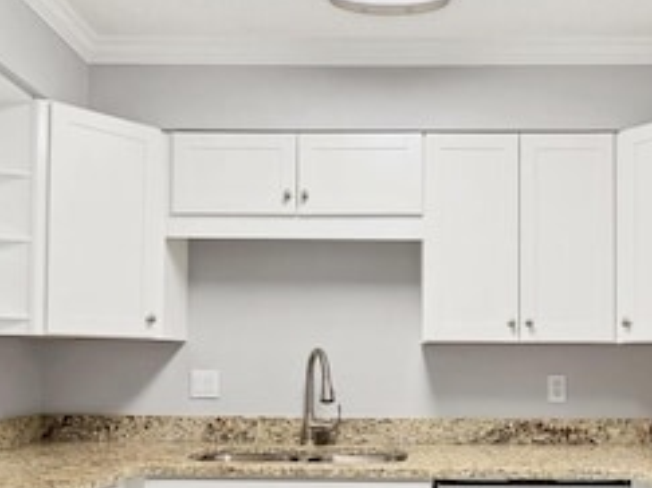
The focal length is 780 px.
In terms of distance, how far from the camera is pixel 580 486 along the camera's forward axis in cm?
233

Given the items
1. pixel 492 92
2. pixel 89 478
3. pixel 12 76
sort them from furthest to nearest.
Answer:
pixel 492 92 → pixel 12 76 → pixel 89 478

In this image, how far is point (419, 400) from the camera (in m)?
3.11

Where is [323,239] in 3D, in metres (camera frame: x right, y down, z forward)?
(0.00, 0.00, 3.10)

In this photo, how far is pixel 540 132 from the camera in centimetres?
302

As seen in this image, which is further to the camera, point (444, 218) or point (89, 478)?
point (444, 218)

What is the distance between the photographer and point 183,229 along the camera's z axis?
10.0 feet

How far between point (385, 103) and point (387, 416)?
124 cm

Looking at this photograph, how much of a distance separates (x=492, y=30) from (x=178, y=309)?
5.30 ft

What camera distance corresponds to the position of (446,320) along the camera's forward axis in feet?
9.54

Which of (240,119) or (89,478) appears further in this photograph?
(240,119)

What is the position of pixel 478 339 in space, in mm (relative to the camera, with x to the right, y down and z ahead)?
(578, 365, 2895)

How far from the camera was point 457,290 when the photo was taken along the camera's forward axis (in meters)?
2.92

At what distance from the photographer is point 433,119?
314 cm

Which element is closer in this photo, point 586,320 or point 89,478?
point 89,478

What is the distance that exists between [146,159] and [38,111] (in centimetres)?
40

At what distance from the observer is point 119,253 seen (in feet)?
9.53

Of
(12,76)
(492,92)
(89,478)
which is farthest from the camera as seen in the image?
(492,92)

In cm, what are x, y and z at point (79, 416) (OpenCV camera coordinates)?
(-100, 72, 321)

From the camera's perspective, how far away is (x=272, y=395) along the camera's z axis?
3.15 m

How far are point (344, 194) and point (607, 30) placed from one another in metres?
1.17

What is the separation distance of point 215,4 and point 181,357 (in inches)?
53.2

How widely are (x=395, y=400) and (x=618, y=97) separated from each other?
1501 millimetres
